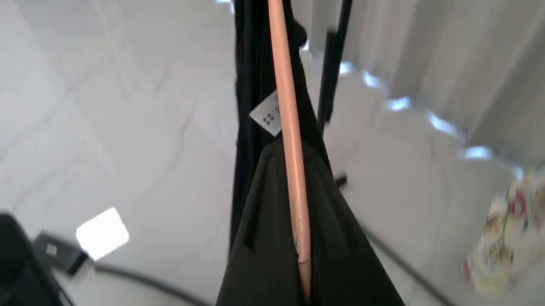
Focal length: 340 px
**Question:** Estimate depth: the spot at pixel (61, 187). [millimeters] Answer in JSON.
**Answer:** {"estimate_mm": 1374}

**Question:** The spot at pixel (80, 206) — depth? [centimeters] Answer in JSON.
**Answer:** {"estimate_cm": 131.2}

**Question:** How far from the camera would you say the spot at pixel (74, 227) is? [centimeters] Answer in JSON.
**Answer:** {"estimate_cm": 125.5}

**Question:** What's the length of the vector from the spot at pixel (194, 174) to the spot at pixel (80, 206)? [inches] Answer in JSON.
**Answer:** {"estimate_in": 18.5}

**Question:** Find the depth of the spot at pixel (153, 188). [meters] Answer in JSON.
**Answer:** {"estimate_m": 1.375}

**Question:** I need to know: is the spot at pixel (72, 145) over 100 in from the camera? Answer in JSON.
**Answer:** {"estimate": false}

